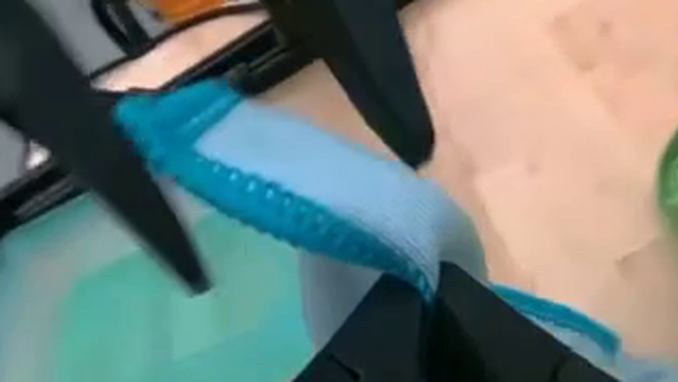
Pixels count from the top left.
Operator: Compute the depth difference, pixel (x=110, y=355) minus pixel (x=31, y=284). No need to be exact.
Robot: -4in
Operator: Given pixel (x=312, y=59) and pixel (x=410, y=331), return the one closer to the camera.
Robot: Pixel (x=410, y=331)
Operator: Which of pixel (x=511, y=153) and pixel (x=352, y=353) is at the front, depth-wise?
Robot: Pixel (x=352, y=353)
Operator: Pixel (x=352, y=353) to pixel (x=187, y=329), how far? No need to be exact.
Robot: 17in
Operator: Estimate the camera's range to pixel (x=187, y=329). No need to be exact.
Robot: 19in
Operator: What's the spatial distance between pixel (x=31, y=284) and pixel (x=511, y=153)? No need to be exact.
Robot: 17in
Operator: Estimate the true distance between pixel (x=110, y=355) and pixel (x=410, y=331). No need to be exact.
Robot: 19in
